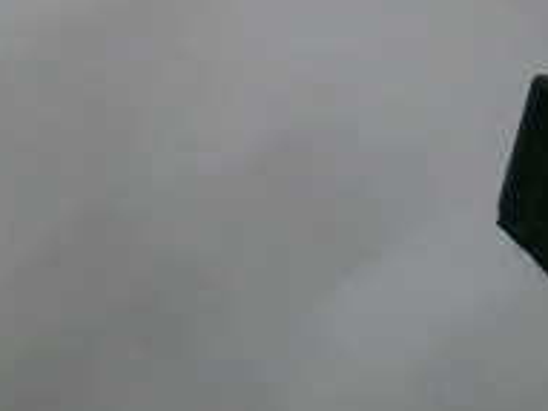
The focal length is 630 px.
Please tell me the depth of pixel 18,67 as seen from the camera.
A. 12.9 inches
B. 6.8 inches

B. 6.8 inches

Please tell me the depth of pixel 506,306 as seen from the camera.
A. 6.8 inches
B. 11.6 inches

A. 6.8 inches

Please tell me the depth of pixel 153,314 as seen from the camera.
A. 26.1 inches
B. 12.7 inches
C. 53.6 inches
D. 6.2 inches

D. 6.2 inches

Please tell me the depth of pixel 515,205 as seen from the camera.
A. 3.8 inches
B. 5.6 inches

A. 3.8 inches

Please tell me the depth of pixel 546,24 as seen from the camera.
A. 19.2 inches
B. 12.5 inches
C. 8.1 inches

C. 8.1 inches

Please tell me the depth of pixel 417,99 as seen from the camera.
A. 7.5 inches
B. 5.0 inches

A. 7.5 inches

